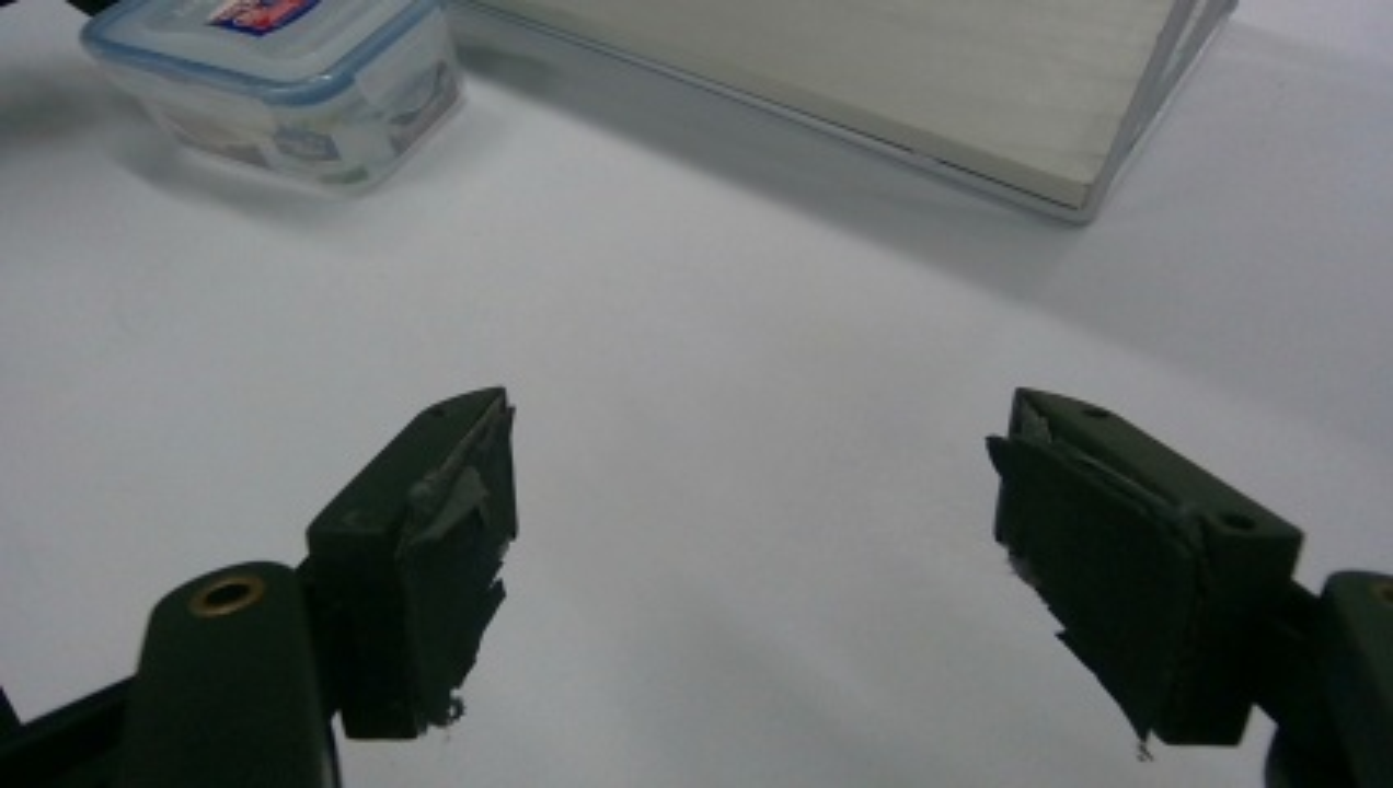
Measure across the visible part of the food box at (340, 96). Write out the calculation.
Real size: about 12.5 cm
Edges: (133, 96), (458, 96)
Size in pixels = 458 - 133 = 325 px
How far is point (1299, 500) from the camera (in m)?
0.178
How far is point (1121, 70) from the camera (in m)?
0.265
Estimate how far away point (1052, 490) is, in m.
0.087
